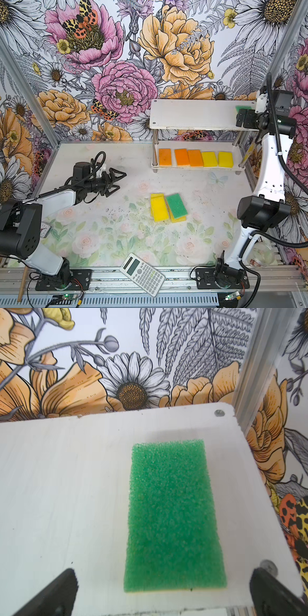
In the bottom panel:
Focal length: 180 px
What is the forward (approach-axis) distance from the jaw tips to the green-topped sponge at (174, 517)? The green-topped sponge at (174, 517) is 3.9 cm ahead.
